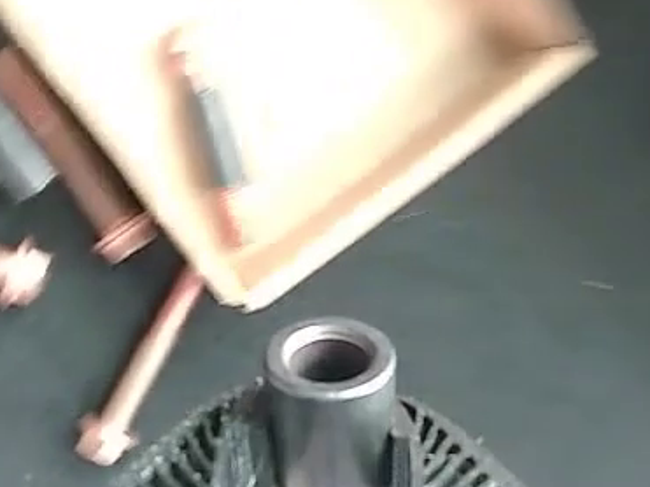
[INFO] estimated depth of the dark sleeve located at (x=325, y=442): 11.3 centimetres
[INFO] the spot at (x=83, y=270) distance to camera: 28.6 centimetres
[INFO] the spot at (x=69, y=335) range from camera: 28.4 centimetres
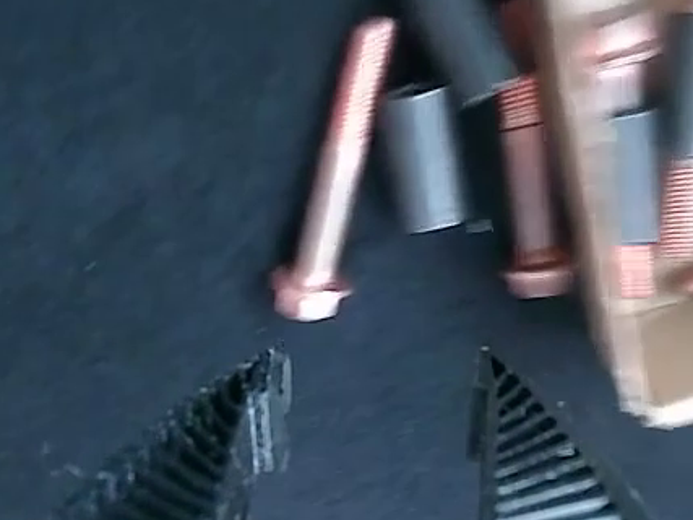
[INFO] estimated depth of the black cloth located at (x=13, y=124): 19.6 centimetres
[INFO] the spot at (x=453, y=140) distance to camera: 19.7 centimetres
[INFO] the loose copper bolt located at (x=336, y=173) range from camera: 19.6 centimetres
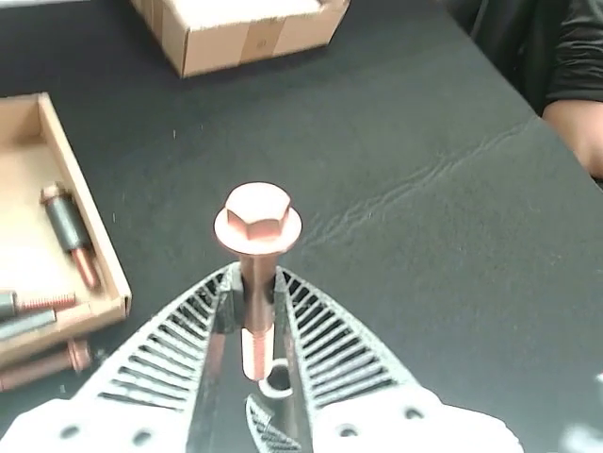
[INFO] estimated depth of the copper bolt located at (x=257, y=219): 10.4 centimetres
[INFO] the spot at (x=300, y=386) distance to camera: 9.3 centimetres
[INFO] the spot at (x=91, y=232) range from camera: 30.7 centimetres
